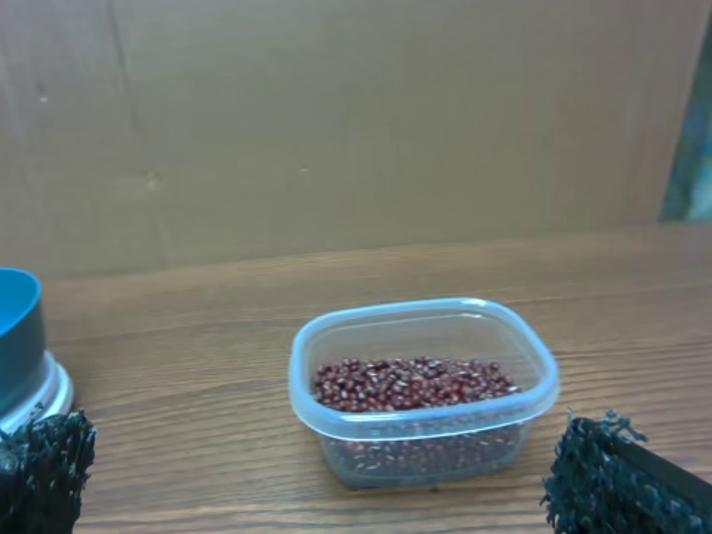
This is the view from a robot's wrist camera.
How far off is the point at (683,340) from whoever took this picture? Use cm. Approx. 42.4 cm
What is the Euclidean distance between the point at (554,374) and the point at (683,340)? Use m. Approx. 0.221 m
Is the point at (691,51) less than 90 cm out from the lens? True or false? True
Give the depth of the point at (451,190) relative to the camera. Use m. Approx. 0.619 m
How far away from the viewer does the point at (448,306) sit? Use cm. Approx. 35.7 cm
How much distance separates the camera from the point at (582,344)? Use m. Approx. 0.426 m
